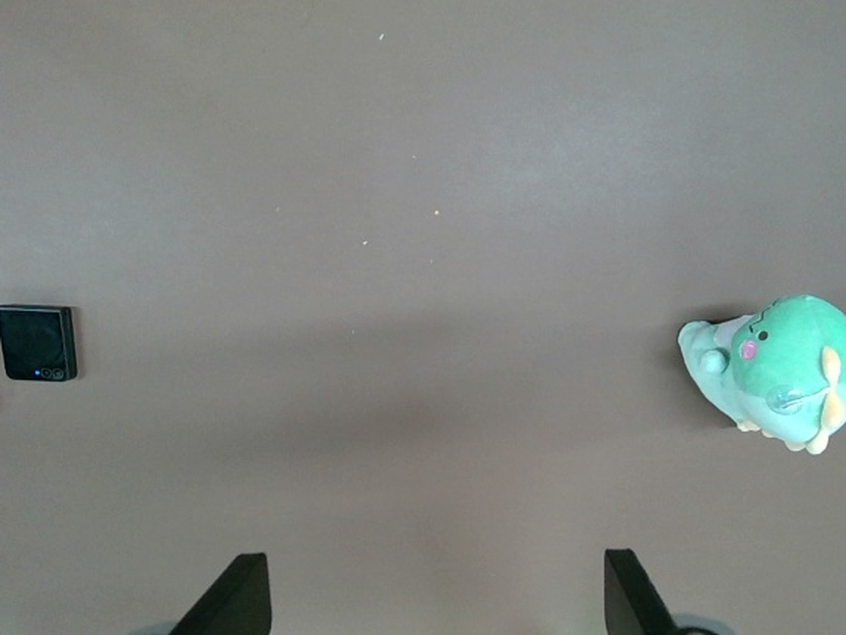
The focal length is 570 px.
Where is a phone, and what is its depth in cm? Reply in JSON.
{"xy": [39, 342], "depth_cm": 63.0}
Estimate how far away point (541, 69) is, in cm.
56.4
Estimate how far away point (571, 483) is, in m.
0.665
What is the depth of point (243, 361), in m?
0.643
